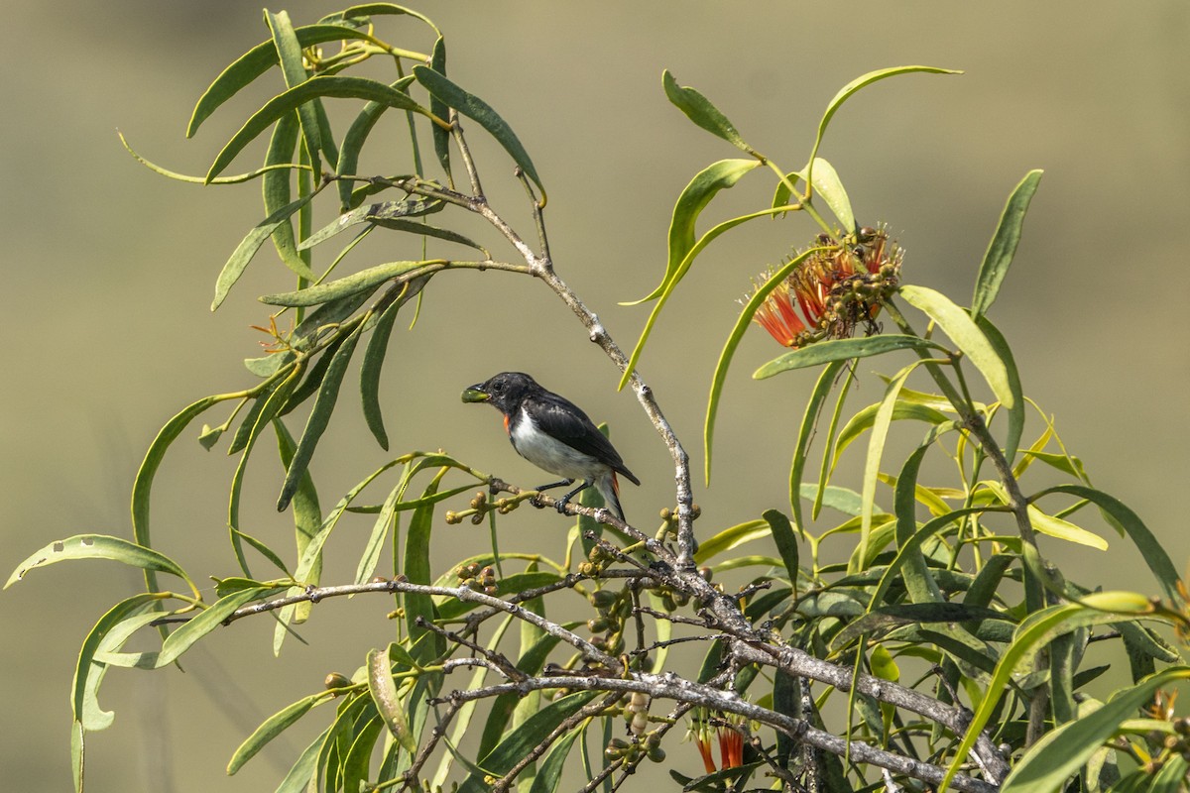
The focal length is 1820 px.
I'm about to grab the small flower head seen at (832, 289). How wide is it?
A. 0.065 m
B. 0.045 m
B
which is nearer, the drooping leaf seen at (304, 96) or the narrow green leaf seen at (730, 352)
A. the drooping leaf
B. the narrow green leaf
B
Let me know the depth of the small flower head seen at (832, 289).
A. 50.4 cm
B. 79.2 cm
B
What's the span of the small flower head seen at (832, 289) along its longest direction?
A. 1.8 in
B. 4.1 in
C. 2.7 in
C
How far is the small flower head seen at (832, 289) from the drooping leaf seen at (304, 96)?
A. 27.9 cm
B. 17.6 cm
A
